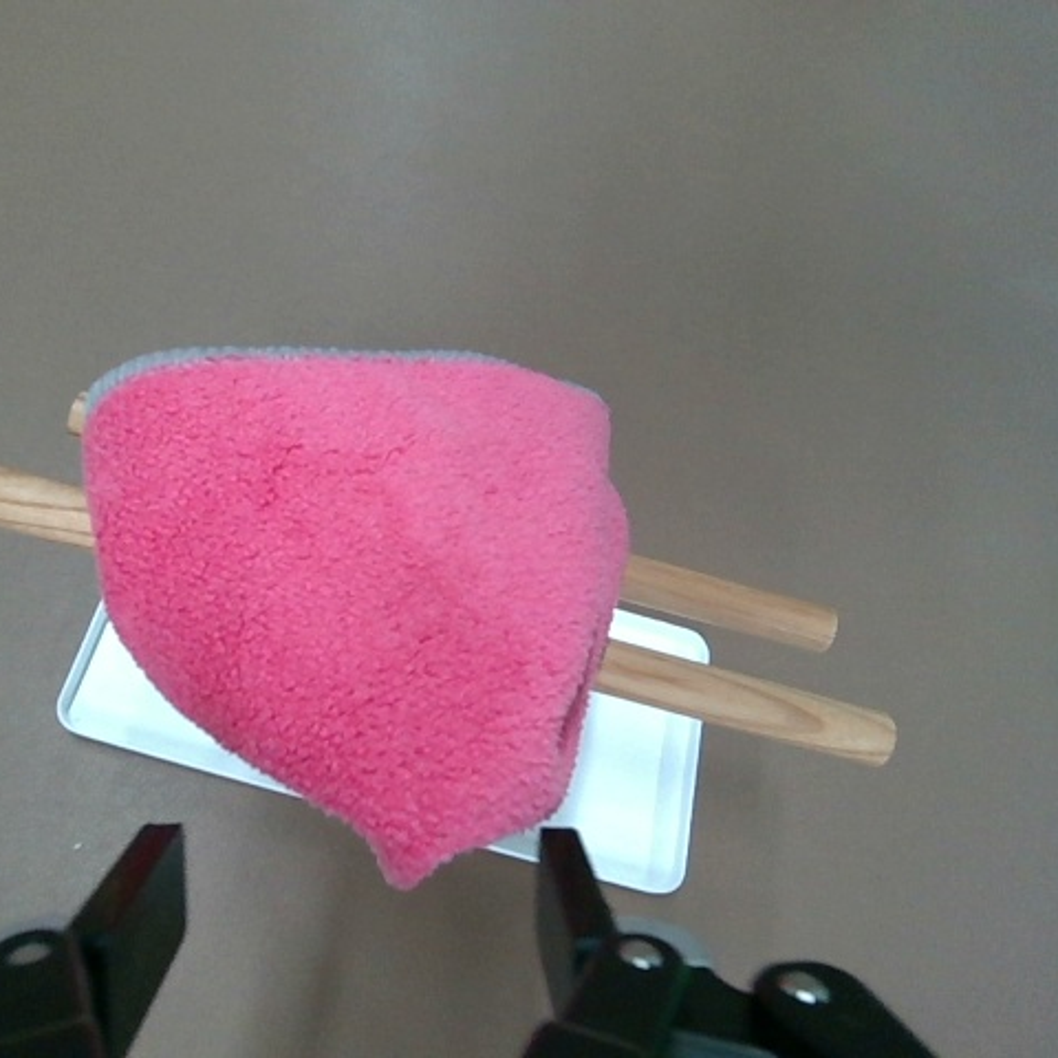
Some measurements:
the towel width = 0.098 m
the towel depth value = 0.160 m
